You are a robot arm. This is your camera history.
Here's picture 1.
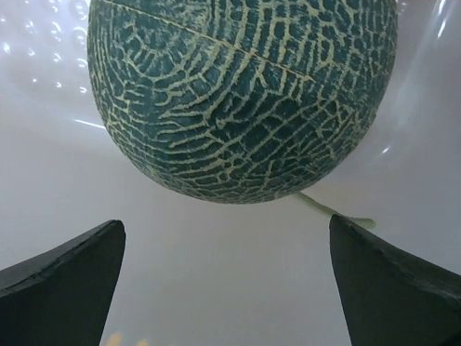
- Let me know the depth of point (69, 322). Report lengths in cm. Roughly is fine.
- 10cm
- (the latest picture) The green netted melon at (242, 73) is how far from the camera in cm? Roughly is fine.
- 10cm
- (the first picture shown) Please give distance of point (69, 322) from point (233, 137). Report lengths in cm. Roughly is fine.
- 7cm
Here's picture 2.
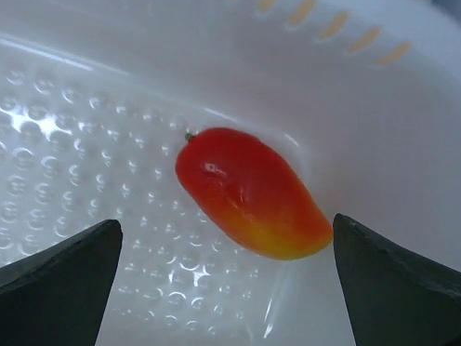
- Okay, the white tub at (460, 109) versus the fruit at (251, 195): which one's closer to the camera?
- the white tub
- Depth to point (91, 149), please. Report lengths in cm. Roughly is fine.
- 25cm
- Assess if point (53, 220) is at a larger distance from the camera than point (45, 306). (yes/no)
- yes
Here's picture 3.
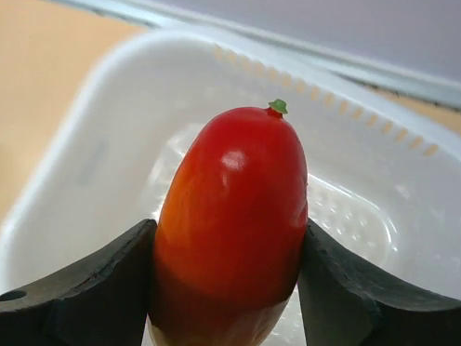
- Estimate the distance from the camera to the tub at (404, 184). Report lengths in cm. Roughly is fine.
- 30cm
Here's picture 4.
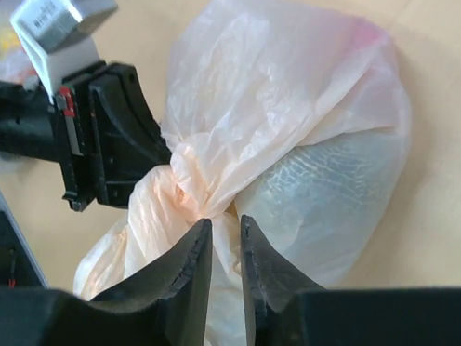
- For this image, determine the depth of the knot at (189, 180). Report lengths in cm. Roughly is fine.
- 25cm
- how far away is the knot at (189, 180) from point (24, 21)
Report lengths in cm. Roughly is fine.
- 13cm
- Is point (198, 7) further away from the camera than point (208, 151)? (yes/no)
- yes
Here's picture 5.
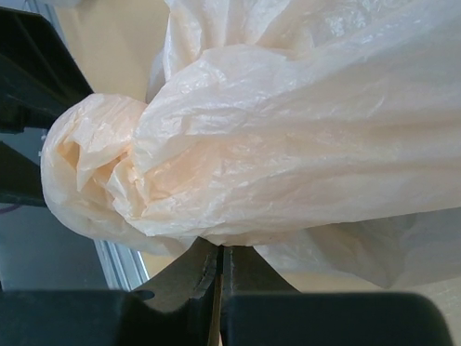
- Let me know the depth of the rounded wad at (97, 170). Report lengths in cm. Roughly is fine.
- 12cm
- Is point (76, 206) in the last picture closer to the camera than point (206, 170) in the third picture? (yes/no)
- no
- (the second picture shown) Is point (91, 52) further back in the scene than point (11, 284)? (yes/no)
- yes
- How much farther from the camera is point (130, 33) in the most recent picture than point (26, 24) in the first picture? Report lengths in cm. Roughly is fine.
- 24cm
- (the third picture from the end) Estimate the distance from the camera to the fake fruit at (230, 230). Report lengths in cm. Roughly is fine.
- 10cm
